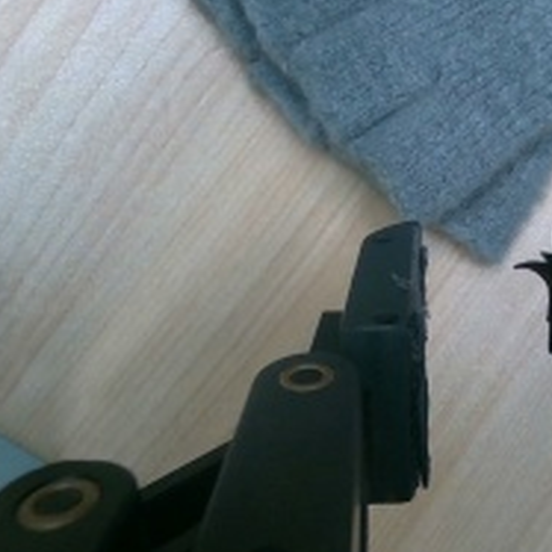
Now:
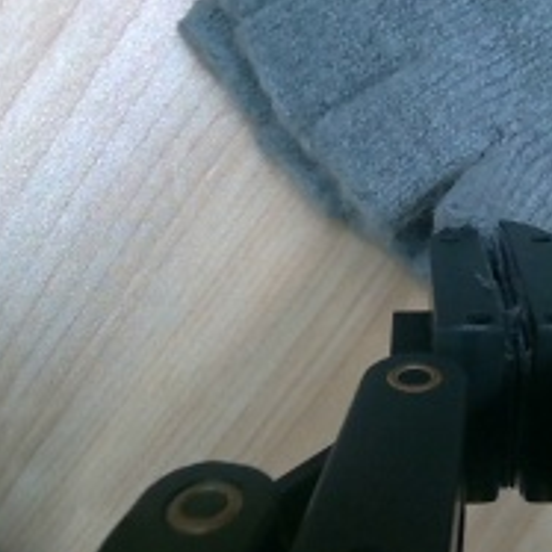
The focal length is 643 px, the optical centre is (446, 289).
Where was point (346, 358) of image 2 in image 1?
[324, 268]
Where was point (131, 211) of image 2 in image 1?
[130, 132]
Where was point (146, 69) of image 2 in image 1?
[144, 6]
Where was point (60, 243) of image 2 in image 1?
[65, 159]
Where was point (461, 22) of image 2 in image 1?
out of view
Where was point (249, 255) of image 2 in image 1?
[237, 174]
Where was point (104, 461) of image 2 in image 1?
[105, 357]
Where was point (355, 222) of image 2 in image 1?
[332, 147]
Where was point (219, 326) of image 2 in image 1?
[211, 236]
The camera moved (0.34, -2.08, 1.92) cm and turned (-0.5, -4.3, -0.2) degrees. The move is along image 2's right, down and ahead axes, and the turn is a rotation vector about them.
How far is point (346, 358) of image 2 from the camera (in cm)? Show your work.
Same point in image 1: (324, 268)
Lens distortion: small
With the camera's turn undone = (324, 268) rotated by (0.5, 4.3, 0.2) degrees = (373, 262)
Parallax in y = 262 − 358 = -96 px
Pixels from centre = 262 − 289 = -27 px
Depth = (focal length × move down − pixels from centre × move ahead) / parallax = (643 × (-2.08) − (-27) × 1.92) / (-96) = (-1337.44 − (-51.84)) / (-96) = -1285.6 / (-96) = 13.4 cm
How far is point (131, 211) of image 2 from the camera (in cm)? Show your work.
Same point in image 1: (130, 132)
Lens distortion: small
With the camera's turn undone = (130, 132) rotated by (0.5, 4.3, 0.2) degrees = (188, 130)
Parallax in y = 130 − 211 = -81 px
Pixels from centre = 130 − 289 = -159 px
Depth = (focal length × move down − pixels from centre × move ahead) / parallax = (643 × (-2.08) − (-159) × 1.92) / (-81) = (-1337.44 − (-305.28)) / (-81) = -1032.16 / (-81) = 12.7 cm
